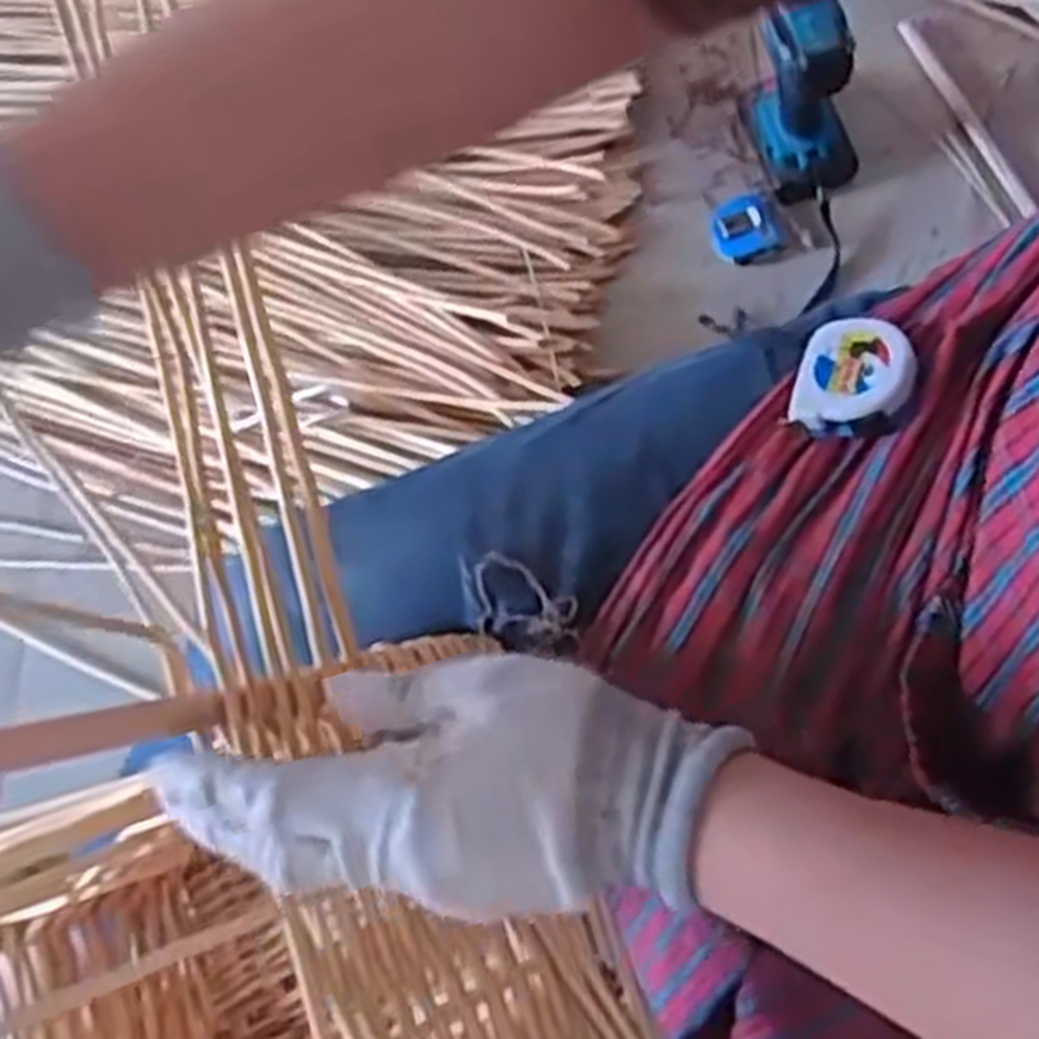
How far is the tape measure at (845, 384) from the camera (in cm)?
53.5
